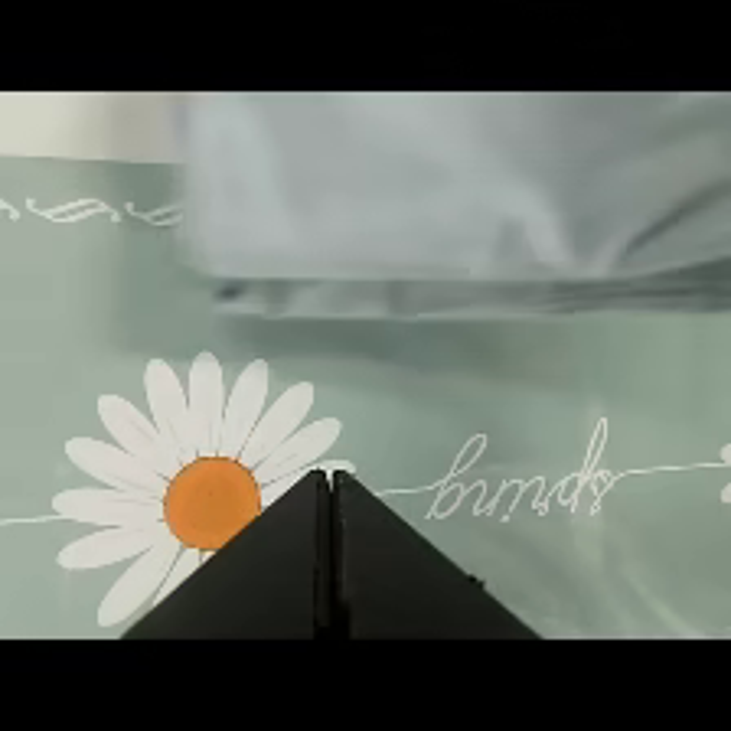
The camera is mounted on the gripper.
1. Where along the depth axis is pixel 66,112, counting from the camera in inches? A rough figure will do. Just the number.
11
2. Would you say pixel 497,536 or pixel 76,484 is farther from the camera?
pixel 497,536
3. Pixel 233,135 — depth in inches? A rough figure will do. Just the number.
12
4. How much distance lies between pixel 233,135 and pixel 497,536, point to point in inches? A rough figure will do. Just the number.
8
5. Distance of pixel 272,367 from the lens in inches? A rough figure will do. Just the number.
12
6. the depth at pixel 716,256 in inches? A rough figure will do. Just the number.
15
